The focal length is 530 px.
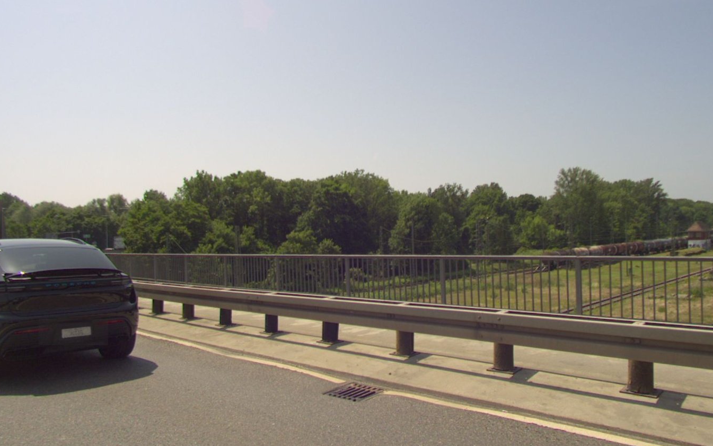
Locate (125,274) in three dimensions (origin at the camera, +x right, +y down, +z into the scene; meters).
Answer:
(-2.48, 0.54, 5.65)

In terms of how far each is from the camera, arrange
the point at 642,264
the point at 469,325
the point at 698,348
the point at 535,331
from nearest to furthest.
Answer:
the point at 642,264 < the point at 698,348 < the point at 535,331 < the point at 469,325

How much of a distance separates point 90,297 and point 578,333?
4953 centimetres

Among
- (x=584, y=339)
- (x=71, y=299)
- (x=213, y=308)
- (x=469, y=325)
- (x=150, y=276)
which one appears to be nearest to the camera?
(x=71, y=299)

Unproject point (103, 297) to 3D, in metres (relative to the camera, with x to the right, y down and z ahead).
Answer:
(-2.60, 0.74, 5.38)

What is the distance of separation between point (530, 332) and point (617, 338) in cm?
756

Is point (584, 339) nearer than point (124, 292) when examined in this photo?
No

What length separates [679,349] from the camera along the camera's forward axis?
137 feet

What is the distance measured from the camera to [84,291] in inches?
204

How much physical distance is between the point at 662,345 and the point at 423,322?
2312 centimetres

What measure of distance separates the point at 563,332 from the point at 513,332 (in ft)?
18.1

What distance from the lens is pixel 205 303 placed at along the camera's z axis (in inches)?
345

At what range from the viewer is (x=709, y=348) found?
41425mm

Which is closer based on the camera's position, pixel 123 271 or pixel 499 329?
pixel 123 271

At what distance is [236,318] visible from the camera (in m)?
10.0

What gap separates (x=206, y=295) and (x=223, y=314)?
19.0 inches

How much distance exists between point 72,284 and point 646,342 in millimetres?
48434

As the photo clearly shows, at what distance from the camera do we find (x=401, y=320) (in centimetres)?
5983

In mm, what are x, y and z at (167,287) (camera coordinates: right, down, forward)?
(-2173, 724, 6037)

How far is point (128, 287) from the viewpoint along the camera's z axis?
18.4 ft

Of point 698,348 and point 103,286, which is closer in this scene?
point 103,286

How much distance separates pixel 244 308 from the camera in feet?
26.8

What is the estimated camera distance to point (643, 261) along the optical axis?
7137 millimetres
